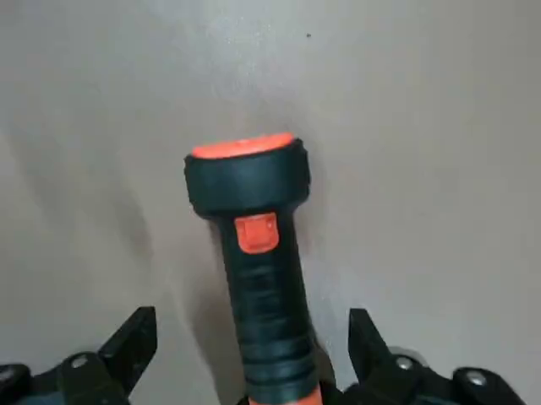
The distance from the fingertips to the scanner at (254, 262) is 4.4 centimetres.
